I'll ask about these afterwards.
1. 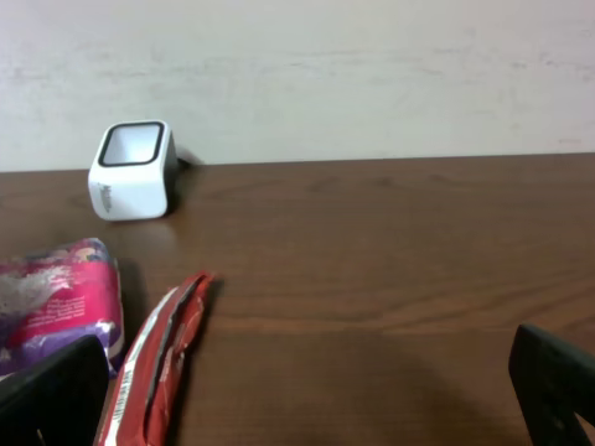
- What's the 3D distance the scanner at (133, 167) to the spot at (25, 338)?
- 24.8cm
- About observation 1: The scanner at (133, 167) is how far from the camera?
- 46.0cm
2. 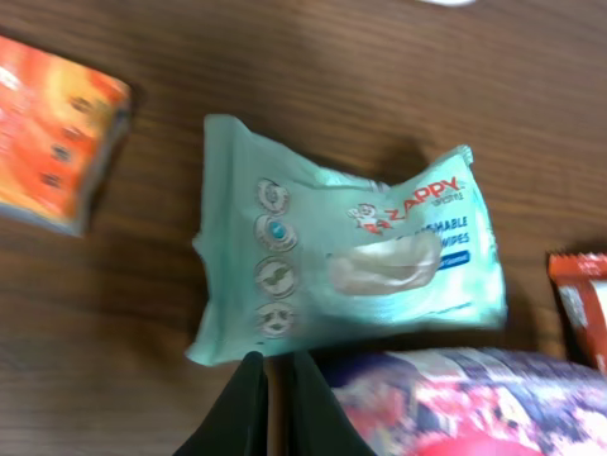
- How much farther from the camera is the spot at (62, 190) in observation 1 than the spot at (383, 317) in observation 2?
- 43.2cm
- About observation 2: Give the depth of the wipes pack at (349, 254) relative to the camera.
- 13.6cm
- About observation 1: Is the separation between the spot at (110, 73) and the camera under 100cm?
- yes
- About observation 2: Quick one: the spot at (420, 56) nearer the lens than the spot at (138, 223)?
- no
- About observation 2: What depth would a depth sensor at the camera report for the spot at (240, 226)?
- 12.5cm
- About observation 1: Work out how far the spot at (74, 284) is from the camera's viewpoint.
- 29.1cm
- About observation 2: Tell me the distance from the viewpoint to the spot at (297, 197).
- 13.7cm
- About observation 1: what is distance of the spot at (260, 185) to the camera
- 55.1cm
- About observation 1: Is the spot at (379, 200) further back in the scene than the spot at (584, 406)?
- yes
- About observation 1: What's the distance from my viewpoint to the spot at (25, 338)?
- 25.3cm
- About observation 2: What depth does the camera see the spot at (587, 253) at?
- 22.5cm
